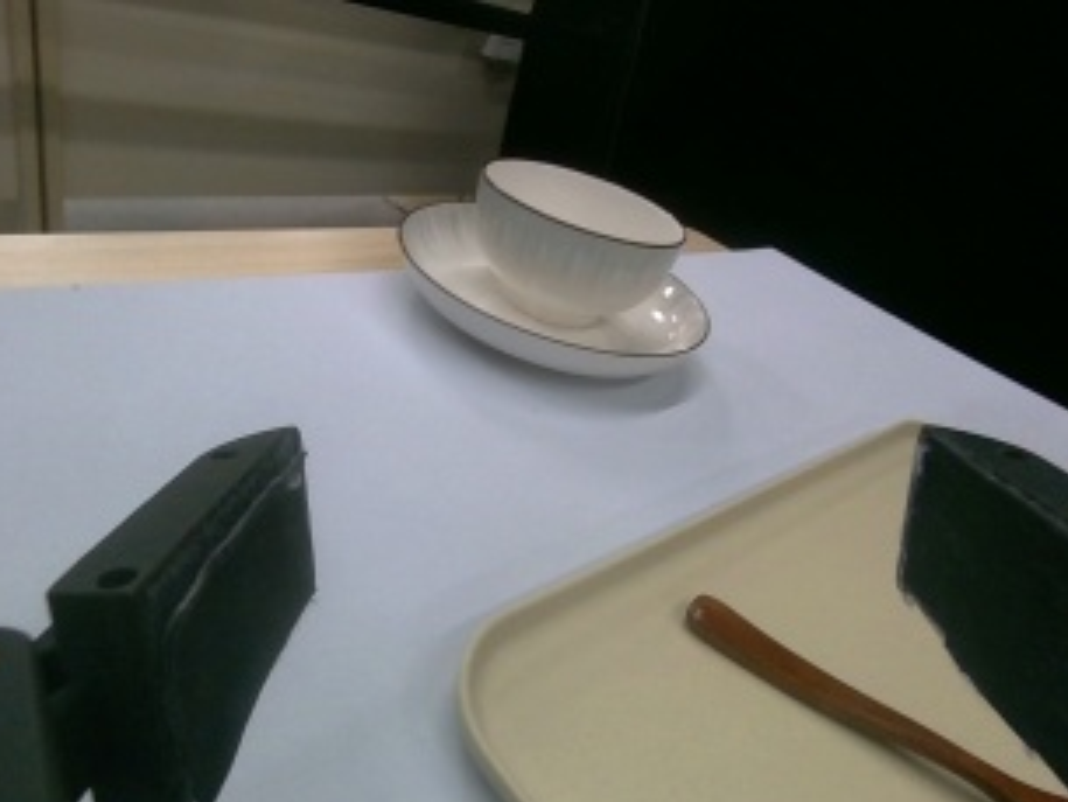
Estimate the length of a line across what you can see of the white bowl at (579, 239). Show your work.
Physical size ≈ 9.9 cm
Edge pixels: (480, 219), (663, 280)
Size in pixels = √((663 - 480)² + (280 - 219)²) = 193 px
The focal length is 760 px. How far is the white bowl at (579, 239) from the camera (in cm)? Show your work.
Distance from the camera = focal length × physical size / size in pixels = 760 × 9.9 / 193 = 39.0 cm
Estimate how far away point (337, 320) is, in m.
0.370
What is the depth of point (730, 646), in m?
0.249
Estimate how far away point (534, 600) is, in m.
0.232
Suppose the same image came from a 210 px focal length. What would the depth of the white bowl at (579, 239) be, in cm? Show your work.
Distance from the camera = focal length × physical size / size in pixels = 210 × 9.9 / 193 = 10.8 cm
